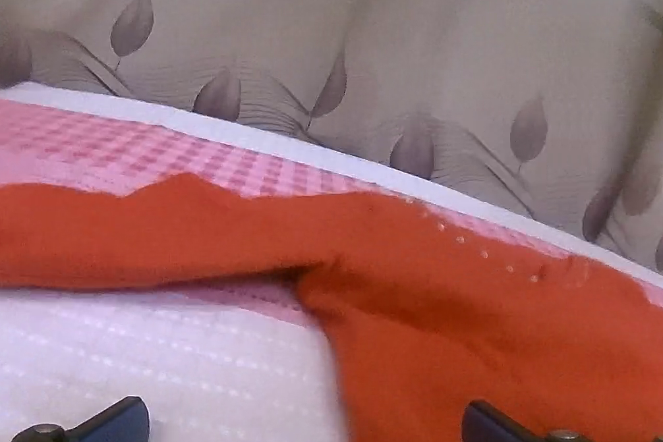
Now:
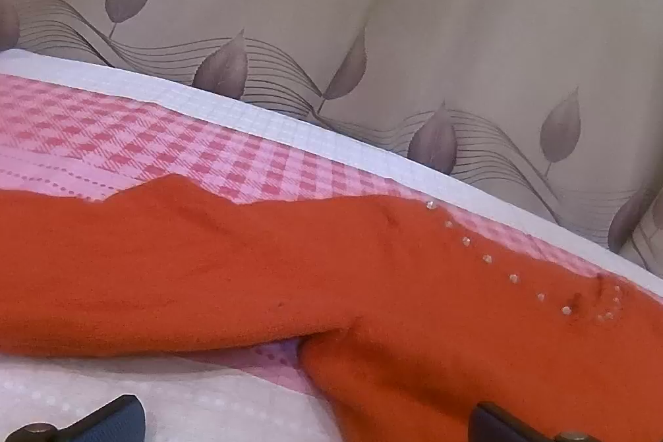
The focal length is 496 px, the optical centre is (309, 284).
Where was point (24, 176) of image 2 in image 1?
[57, 179]
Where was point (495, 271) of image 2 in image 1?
[467, 250]
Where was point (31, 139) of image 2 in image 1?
[59, 153]
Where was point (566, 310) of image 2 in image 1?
[534, 279]
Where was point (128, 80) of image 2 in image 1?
[135, 107]
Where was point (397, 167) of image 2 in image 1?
[379, 173]
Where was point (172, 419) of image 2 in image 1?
[197, 340]
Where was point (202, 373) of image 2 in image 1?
[219, 310]
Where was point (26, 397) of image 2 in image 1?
[79, 323]
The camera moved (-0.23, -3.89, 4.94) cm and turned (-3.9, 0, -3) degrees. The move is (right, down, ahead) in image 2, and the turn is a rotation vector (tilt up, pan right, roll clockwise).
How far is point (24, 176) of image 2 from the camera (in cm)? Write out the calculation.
In image 1: (57, 179)
Lens distortion: too large to triangulate
Estimated depth ≈ 24.9 cm
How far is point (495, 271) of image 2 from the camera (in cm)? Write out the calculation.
In image 1: (467, 250)
Lens distortion: too large to triangulate
Estimated depth ≈ 34.1 cm
